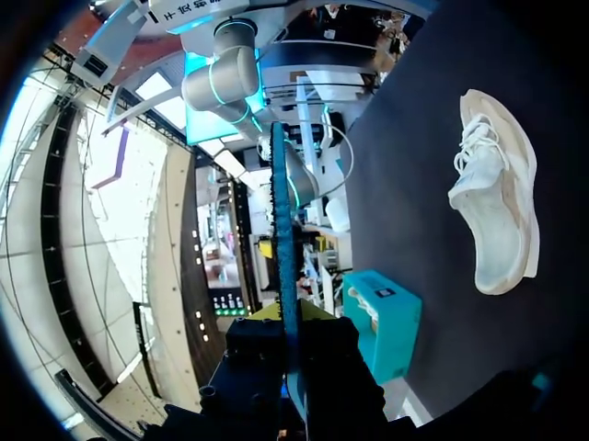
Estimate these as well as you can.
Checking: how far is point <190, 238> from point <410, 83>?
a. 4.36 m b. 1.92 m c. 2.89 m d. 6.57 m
d.

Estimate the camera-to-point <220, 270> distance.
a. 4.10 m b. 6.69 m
b.

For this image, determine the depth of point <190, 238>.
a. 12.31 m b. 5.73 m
b.

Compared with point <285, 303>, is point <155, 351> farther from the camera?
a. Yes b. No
a.

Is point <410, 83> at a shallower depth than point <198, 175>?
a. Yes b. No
a.

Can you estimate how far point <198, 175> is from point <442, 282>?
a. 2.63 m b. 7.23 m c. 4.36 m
b.

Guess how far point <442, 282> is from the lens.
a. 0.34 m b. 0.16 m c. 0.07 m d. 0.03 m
a.

